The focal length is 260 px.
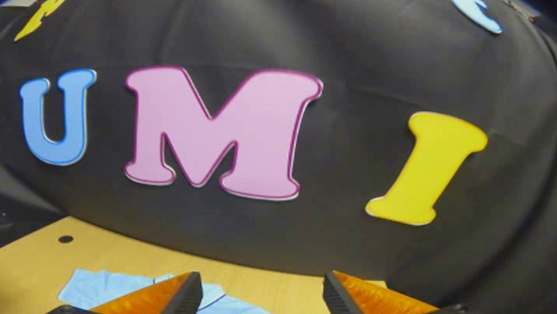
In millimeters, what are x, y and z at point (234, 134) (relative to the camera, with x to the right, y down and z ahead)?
(-77, -46, 432)

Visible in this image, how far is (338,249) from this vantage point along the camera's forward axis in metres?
0.53

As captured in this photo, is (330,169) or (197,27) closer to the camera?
(197,27)

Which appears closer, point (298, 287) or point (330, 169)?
point (330, 169)

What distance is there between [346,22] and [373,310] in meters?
0.42

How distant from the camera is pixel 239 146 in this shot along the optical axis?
44.0 centimetres

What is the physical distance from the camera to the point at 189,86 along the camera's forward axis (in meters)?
0.40

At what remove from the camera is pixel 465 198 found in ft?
1.42

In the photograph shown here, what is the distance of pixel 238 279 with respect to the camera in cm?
59.6

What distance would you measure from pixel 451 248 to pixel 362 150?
1.334ft

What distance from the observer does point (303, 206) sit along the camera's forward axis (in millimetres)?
488

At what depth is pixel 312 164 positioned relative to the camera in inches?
17.65

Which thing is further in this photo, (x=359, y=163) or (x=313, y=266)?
(x=313, y=266)

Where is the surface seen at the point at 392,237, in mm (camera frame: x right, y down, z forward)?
(265, 201, 499)

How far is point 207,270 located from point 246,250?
0.550 ft

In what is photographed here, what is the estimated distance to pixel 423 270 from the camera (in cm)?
52.9

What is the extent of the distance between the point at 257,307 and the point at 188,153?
439mm
